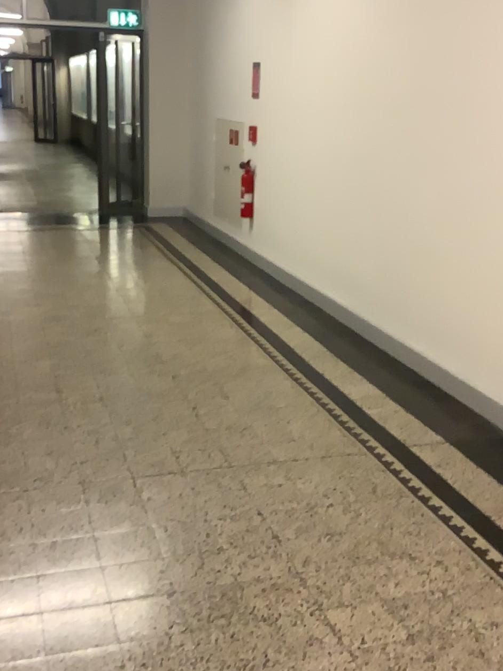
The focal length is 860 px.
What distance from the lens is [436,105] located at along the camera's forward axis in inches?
174

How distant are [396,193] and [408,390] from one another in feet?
3.89

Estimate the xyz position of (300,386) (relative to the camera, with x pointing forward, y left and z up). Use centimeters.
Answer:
(447, -25, -26)

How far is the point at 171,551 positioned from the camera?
290 centimetres

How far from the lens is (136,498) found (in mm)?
3242

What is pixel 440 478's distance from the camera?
3494 millimetres

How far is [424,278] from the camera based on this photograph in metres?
4.68

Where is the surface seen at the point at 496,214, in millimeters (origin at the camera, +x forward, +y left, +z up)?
(3938, -1138, 562)

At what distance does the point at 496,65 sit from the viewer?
3869 millimetres

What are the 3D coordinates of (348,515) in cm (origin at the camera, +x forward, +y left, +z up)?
(318, -36, -65)

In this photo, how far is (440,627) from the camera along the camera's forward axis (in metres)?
2.53

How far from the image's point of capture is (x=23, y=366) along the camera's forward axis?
15.3 feet

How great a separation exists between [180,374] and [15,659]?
2.35 meters

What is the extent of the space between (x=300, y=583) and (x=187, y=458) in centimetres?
99

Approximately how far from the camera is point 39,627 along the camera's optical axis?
2.49 m
